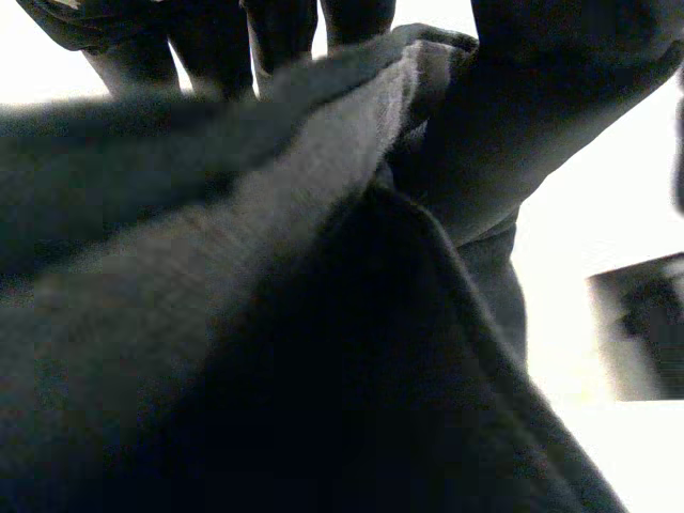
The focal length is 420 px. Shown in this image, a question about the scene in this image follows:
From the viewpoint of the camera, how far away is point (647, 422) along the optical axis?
51.1cm

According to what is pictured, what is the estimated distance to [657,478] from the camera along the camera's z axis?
1.309 feet

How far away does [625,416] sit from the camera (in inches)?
21.55

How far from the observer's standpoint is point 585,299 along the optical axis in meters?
1.321

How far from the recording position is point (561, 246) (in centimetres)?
131.8

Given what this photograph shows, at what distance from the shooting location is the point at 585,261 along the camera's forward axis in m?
1.330
